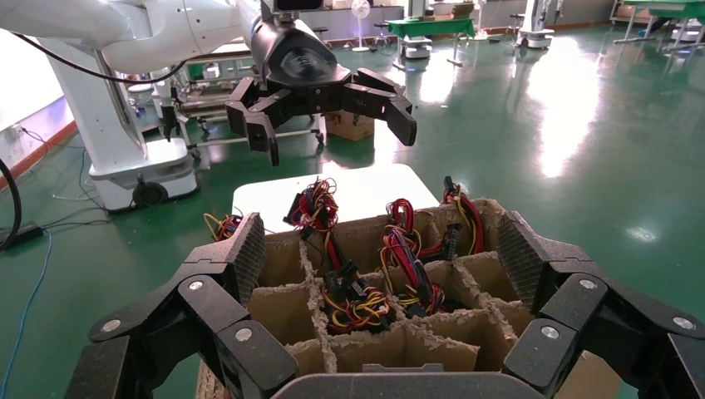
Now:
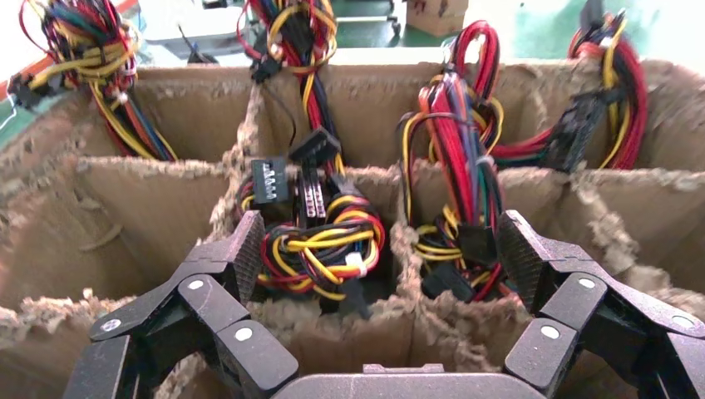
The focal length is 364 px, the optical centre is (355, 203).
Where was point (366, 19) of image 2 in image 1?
[292, 133]
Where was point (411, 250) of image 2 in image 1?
[397, 304]
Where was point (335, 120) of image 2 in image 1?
[340, 249]
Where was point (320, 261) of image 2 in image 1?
[372, 310]
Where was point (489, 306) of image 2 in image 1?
[430, 317]
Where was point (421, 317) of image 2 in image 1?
[408, 325]
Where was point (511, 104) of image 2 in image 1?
[422, 228]
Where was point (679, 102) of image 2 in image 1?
[492, 217]
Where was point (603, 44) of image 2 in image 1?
[455, 198]
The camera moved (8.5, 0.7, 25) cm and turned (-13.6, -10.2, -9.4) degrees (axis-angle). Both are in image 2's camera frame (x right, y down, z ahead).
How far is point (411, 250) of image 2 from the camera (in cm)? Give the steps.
Match in image 1: (397, 304)
Lens distortion: small
With the camera's turn undone = (397, 304) rotated by (13.6, 10.2, 9.4) degrees = (452, 228)
Disparity in x = 452 − 411 = 41 px
Pixels from centre = 452 − 355 = 97 px
Depth = (focal length × move right − pixels from centre × move ahead) / disparity = (364 × 8.5 − 97 × 25) / 41 = (3094 − 2425) / 41 = 669 / 41 = 16.3 cm
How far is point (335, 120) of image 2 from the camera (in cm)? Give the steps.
Match in image 1: (340, 249)
Lens distortion: small
With the camera's turn undone = (340, 249) rotated by (13.6, 10.2, 9.4) degrees = (405, 165)
Disparity in x = 405 − 335 = 70 px
Pixels from centre = 405 − 355 = 50 px
Depth = (focal length × move right − pixels from centre × move ahead) / disparity = (364 × 8.5 − 50 × 25) / 70 = (3094 − 1250) / 70 = 1844 / 70 = 26.3 cm
